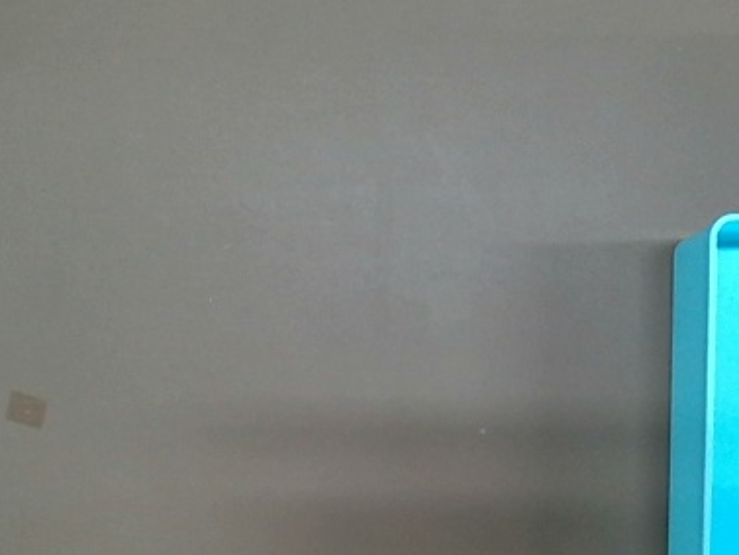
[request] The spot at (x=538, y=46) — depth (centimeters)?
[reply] 57.5 centimeters
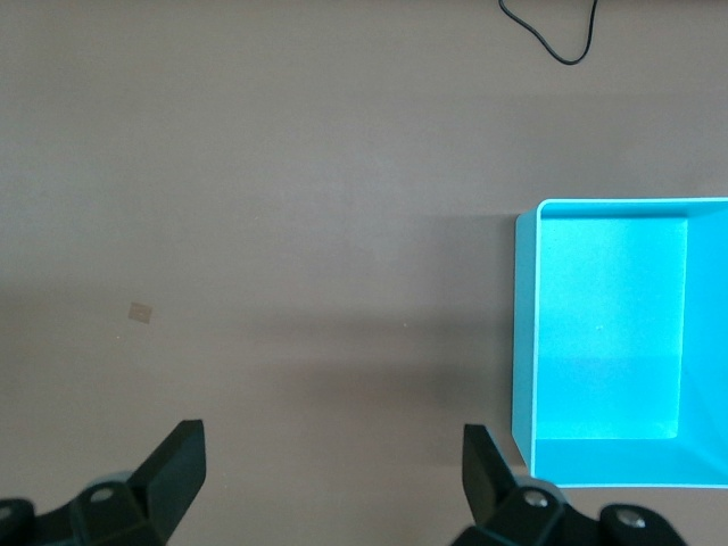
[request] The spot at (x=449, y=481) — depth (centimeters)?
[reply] 59.4 centimeters
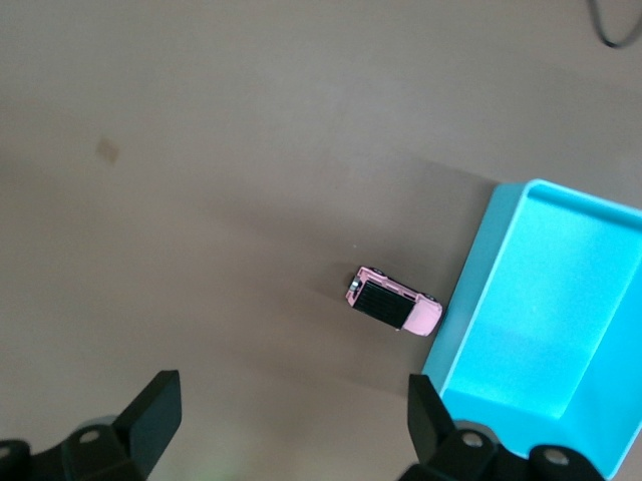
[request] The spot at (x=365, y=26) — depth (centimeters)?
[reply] 47.5 centimeters
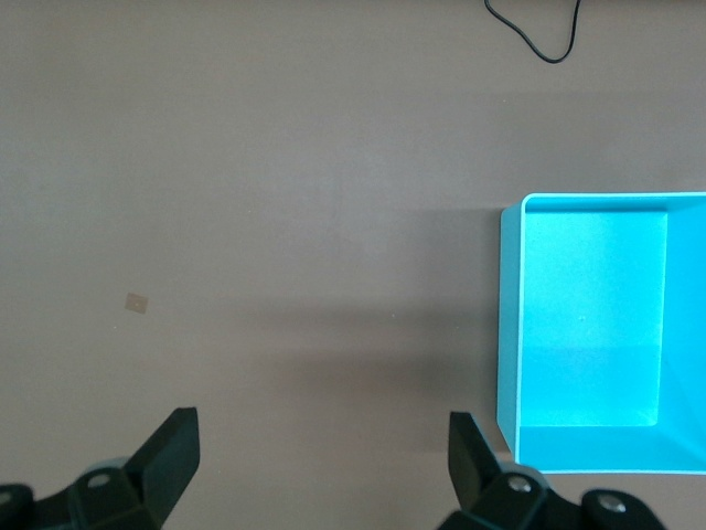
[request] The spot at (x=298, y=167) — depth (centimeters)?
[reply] 57.4 centimeters
